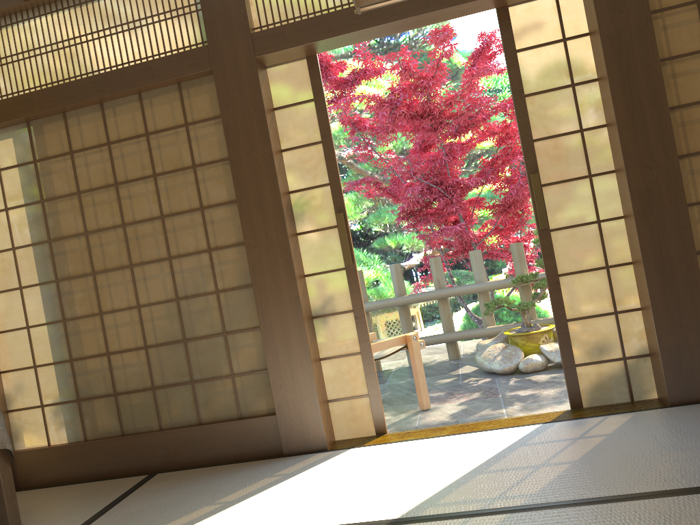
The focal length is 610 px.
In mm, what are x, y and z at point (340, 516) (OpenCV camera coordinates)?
(-37, 1017, 2428)

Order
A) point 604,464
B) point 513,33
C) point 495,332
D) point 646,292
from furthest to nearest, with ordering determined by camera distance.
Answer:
point 495,332, point 513,33, point 646,292, point 604,464

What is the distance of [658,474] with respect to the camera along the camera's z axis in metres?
2.27

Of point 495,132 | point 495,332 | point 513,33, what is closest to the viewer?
point 513,33

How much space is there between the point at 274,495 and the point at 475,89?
13.9 feet

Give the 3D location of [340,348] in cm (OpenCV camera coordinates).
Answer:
(-6, 50, 355)

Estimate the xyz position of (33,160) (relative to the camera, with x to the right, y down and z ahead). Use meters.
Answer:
(-1.96, -0.63, 3.75)

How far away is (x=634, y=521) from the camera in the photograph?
1959 millimetres

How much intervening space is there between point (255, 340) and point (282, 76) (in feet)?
5.10

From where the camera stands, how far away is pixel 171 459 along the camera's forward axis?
3.58 metres

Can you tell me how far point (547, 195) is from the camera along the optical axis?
10.9 ft

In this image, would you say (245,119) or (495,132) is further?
(495,132)

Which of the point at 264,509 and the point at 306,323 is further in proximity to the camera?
the point at 306,323

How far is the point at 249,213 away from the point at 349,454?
1.42 metres

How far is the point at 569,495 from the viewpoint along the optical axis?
2236 mm

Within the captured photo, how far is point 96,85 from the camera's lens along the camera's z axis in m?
3.56

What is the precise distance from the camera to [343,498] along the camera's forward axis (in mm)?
2610

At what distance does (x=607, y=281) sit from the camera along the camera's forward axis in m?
3.27

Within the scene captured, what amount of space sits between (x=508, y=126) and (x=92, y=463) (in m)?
5.12

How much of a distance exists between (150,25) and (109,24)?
26 centimetres

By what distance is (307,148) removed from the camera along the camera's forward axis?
3.55 metres

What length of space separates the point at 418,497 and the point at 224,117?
224cm

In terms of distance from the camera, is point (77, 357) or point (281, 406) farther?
point (77, 357)
